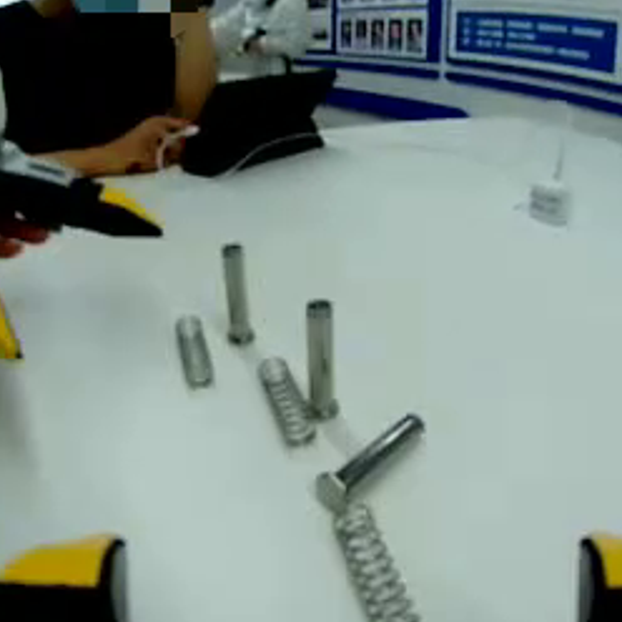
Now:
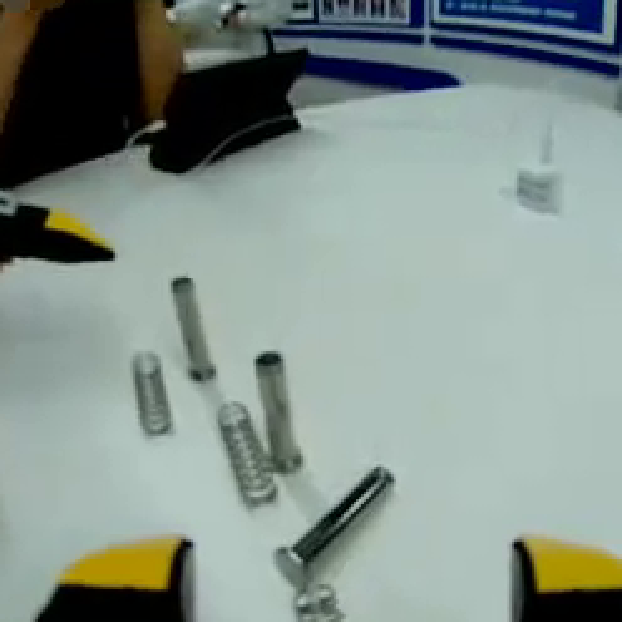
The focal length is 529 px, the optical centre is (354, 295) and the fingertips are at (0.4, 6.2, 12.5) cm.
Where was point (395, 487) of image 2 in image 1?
[425, 433]
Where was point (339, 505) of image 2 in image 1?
[376, 440]
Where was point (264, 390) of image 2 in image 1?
[311, 336]
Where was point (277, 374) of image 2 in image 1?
[324, 322]
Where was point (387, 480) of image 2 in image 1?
[418, 424]
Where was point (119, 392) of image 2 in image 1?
[161, 350]
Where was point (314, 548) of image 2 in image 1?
[355, 475]
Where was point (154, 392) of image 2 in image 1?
[196, 350]
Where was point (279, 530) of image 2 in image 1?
[317, 465]
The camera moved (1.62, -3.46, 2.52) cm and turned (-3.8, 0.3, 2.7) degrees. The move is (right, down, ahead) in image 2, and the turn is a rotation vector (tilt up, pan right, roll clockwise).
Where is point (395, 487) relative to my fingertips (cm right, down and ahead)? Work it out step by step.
Match in image 1: (425, 433)
Lens distortion: small
Corrected for the turn = (425, 433) rotated by (3.8, -0.3, -2.7) degrees = (427, 393)
Parallax in y = 393 - 487 = -94 px
Pixels from centre = 393 - 295 = 98 px
Depth = (focal length * move down - pixels from centre * move ahead) / parallax = (529 * (-3.46) - 98 * 2.52) / (-94) = (-1830.34 - 246.96) / (-94) = -2077.3 / (-94) = 22.1 cm
Right of the camera ≈ 1.8 cm
Down from the camera ≈ 8.4 cm
Offset = (right, down, depth) - fingertips = (1.8, 8.4, 22.1) - (0.4, 6.2, 12.5) = (1.4, 2.2, 9.6) cm
Would closing now pinch that exact spot? no
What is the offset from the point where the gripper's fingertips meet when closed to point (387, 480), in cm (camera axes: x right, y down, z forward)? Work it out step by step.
Match in image 1: (418, 424)
Lens distortion: small
Corrected for the turn = (418, 424) rotated by (3.8, -0.3, -2.7) degrees = (419, 384)
Parallax in y = 384 - 480 = -96 px
Pixels from centre = 384 - 295 = 89 px
Depth = (focal length * move down - pixels from centre * move ahead) / parallax = (529 * (-3.46) - 89 * 2.52) / (-96) = (-1830.34 - 224.28) / (-96) = -2054.62 / (-96) = 21.4 cm
Right of the camera ≈ 1.4 cm
Down from the camera ≈ 7.8 cm
Offset = (right, down, depth) - fingertips = (1.4, 7.8, 21.4) - (0.4, 6.2, 12.5) = (1.0, 1.6, 8.9) cm
Would closing now pinch that exact spot? no
